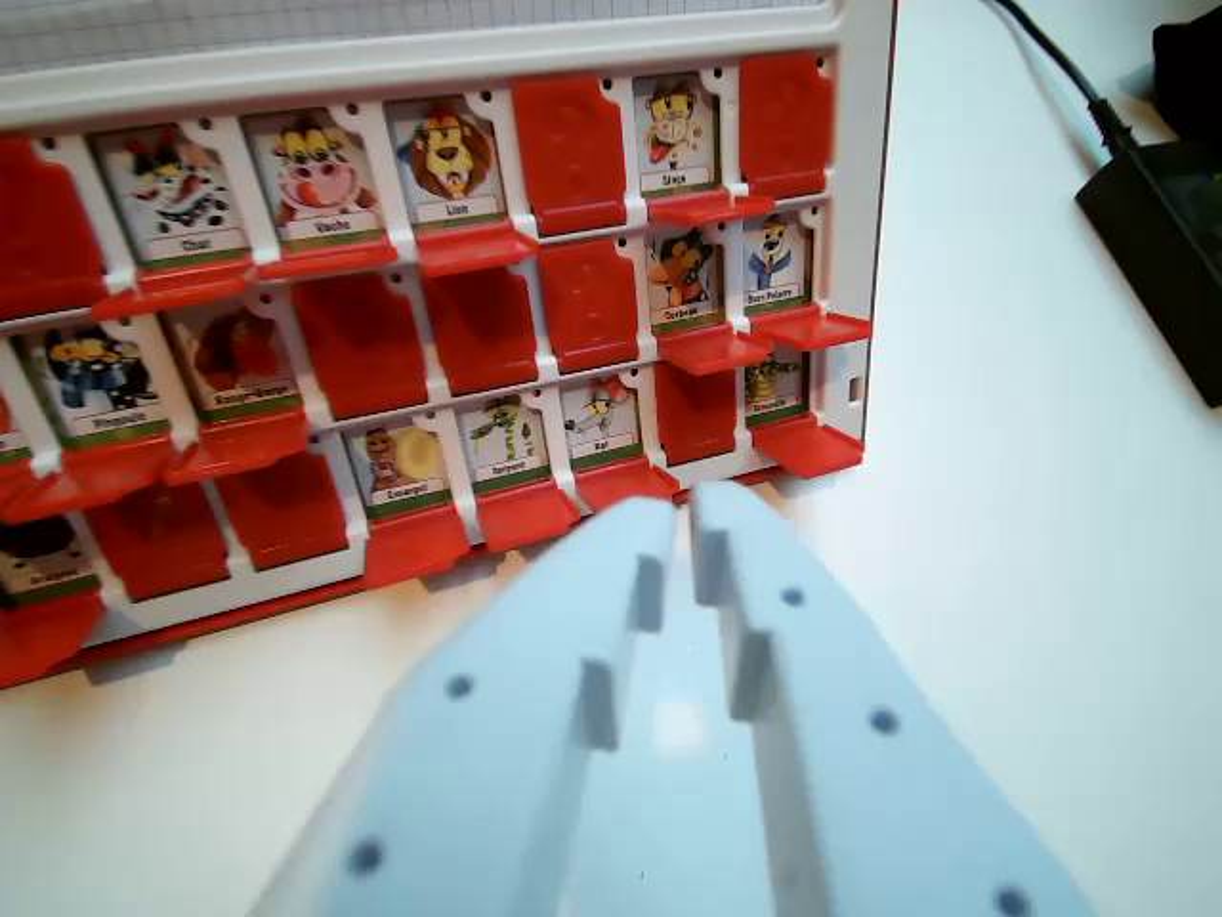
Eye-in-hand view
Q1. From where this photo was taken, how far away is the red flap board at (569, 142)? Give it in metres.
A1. I'd estimate 0.170 m.

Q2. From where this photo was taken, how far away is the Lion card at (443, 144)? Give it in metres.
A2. I'd estimate 0.167 m.

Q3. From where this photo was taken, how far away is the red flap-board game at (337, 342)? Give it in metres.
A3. I'd estimate 0.172 m.

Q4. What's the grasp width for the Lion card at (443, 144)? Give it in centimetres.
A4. Around 2.4 cm, I'd say.

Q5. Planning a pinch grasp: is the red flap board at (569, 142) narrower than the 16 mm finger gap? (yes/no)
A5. no

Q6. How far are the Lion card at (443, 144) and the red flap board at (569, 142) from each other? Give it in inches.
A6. Approximately 1.2 in.

